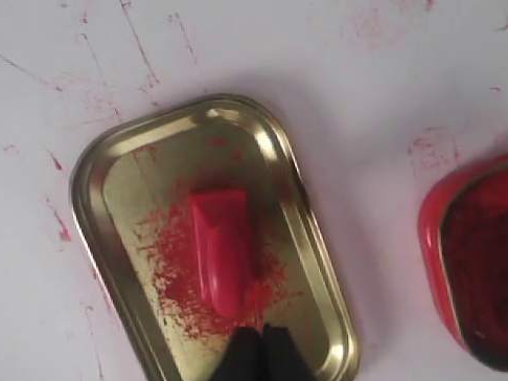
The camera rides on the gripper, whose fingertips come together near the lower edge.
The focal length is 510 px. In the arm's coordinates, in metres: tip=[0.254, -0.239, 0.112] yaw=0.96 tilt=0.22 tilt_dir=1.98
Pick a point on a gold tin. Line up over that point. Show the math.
Gold tin: pixel (140, 170)
Where the gripper would land: (243, 307)
Offset right in the image ≈ -0.035 m
Offset up in the image ≈ 0.040 m
Image right, in the arm's axes = (cos(yaw), sin(yaw)) = (cos(0.96), sin(0.96)) = (0.574, 0.819)
Image up, in the arm's axes = (-sin(yaw), cos(yaw)) = (-0.819, 0.574)
Move = offset right × image right + offset up × image up = -0.035 × (0.574, 0.819) + 0.040 × (-0.819, 0.574) = (-0.053, -0.006) m
Target = tip + move = (0.254, -0.239) + (-0.053, -0.006) = (0.201, -0.245) m
Distance to move = √((-0.053)² + (-0.006)²) = 0.053 m
Lined up before moving (within 0.02 m)? 0.053 ≥ 0.02, so no
